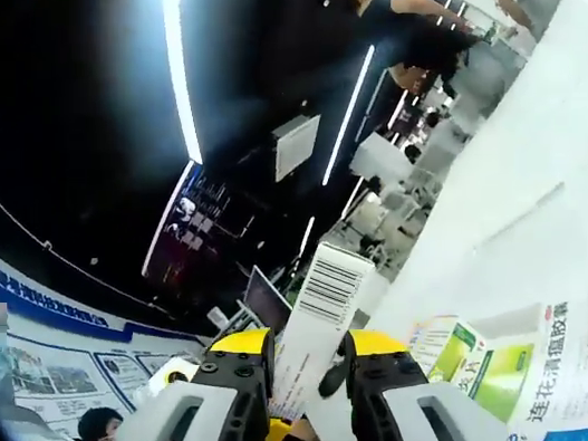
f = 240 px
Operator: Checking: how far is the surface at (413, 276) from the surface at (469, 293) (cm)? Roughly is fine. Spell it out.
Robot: Twenty-nine centimetres
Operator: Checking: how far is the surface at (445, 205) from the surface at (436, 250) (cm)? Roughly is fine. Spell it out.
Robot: Twenty-six centimetres
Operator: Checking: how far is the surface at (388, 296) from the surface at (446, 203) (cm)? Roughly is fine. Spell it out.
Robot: Thirty-seven centimetres
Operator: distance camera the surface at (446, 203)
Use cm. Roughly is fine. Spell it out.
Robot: Sixty-six centimetres
